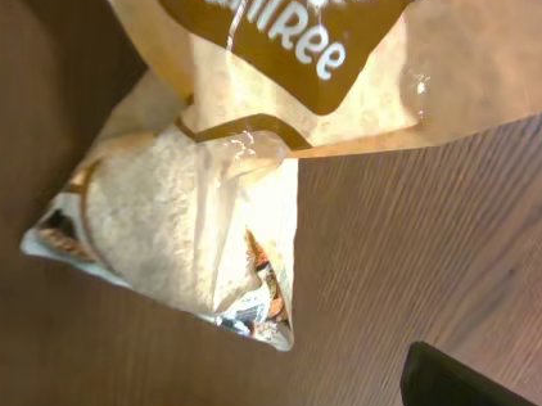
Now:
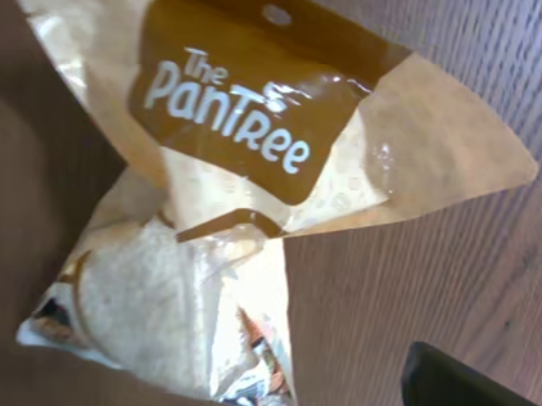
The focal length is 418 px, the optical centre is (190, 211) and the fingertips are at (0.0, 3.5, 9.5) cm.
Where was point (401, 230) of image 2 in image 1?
[421, 167]
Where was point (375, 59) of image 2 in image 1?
out of view
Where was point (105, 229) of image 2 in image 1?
[118, 138]
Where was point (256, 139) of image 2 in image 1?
[291, 36]
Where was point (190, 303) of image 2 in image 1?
[200, 220]
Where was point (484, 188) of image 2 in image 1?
[526, 110]
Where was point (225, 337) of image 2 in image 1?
[231, 258]
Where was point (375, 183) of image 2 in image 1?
[407, 102]
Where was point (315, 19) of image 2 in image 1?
out of view
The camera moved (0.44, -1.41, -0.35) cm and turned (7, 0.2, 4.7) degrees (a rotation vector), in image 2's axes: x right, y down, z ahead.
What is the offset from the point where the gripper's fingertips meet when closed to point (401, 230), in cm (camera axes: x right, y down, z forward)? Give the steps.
Match in image 1: (421, 167)
Lens distortion: small
Without the rotation = (421, 167) rotated by (-7, -0.2, -4.7) degrees = (415, 200)
Parallax in y = 200 - 230 = -30 px
Pixels from centre = 200 - 211 = -11 px
Depth = (focal length × move down - pixels from centre × move ahead) / parallax = (418 × (-1.41) - (-11) × (-0.35)) / (-30) = (-589.38 - 3.85) / (-30) = -593.23 / (-30) = 19.8 cm
Right of the camera = (x - centre x) × depth / focal length = (401 - 190) × 19.8 / 418 = 10.0 cm
Down from the camera = (y - centre y) × depth / focal length = (230 - 211) × 19.8 / 418 = 0.9 cm
From the fingertips = (right, down, depth) - fingertips = (10.0, 0.9, 19.8) - (0.0, 3.5, 9.5) = (10.0, -2.6, 10.3) cm
Is that point where the fingertips would close? no
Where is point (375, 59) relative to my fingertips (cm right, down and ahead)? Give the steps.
Match in image 1: out of view, so can't triangulate
Depth ≈ 11.1 cm
Right of the camera = (x - centre x) × depth / focal length = (375 - 190) × 11.1 / 418 = 4.9 cm
Down from the camera = (y - centre y) × depth / focal length = (59 - 211) × 11.1 / 418 = -4.0 cm
From the fingertips = (right, down, depth) - fingertips = (4.9, -4.0, 11.1) - (0.0, 3.5, 9.5) = (4.9, -7.5, 1.6) cm
Is that point where the fingertips would close? no
